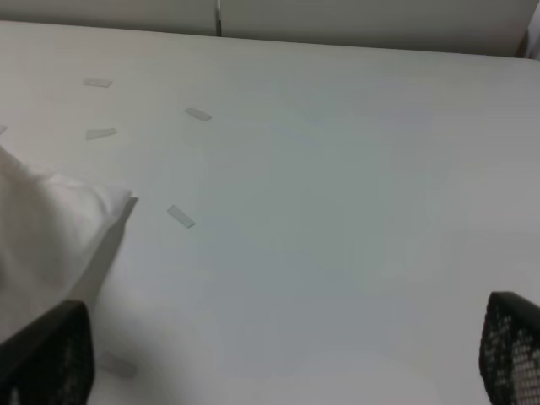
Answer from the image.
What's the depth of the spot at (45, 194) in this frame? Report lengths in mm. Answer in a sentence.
In this image, the depth of the spot at (45, 194) is roughly 383 mm.

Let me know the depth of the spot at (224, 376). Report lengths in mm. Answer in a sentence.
The distance from the camera to the spot at (224, 376) is 308 mm.

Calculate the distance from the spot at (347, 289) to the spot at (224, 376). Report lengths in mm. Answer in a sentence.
The straight-line distance between the spot at (347, 289) and the spot at (224, 376) is 107 mm.

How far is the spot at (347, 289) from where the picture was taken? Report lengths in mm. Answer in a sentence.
From where the picture was taken, the spot at (347, 289) is about 362 mm away.

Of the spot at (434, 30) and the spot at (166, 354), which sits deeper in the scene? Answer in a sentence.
Ranking the spot at (434, 30) and the spot at (166, 354) by depth, the farther comes out as the spot at (434, 30).

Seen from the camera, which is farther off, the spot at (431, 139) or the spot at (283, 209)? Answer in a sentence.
Of the spot at (431, 139) and the spot at (283, 209), the more distant from the viewpoint is the spot at (431, 139).

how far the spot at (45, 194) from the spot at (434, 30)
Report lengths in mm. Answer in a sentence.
The spot at (45, 194) and the spot at (434, 30) sit about 502 mm from each other.

